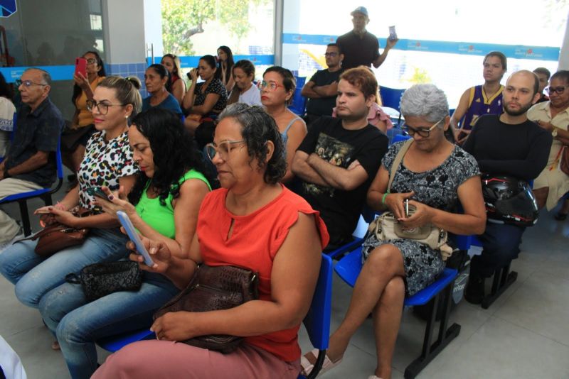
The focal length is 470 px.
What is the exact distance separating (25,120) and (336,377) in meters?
2.82

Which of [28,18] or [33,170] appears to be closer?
[33,170]

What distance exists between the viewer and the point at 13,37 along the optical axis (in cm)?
563

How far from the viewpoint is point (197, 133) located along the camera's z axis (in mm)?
4816

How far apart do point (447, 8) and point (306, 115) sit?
9.96 feet

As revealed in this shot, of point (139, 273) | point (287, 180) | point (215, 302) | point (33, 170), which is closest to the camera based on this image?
point (215, 302)

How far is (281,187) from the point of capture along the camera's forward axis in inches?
65.7

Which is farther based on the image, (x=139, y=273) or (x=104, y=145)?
(x=104, y=145)

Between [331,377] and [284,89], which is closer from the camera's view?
[331,377]

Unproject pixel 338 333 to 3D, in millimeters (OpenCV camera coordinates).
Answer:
(251, 664, 2172)

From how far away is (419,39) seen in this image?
713 cm

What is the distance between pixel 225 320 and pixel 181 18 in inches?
302

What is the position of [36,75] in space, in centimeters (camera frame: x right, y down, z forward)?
(-181, -83, 343)

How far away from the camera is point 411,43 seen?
7.21 m

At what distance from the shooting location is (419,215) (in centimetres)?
217

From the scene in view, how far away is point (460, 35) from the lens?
21.9 ft

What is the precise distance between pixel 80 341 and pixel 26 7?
534 centimetres

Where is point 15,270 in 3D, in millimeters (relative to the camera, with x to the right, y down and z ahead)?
(-1312, 393, 2297)

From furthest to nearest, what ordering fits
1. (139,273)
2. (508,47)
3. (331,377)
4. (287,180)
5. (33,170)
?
(508,47) → (33,170) → (287,180) → (331,377) → (139,273)

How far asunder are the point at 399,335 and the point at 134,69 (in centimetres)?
535

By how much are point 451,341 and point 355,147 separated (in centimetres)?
119

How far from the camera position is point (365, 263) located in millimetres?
2184

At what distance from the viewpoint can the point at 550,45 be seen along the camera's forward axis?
5.88 metres
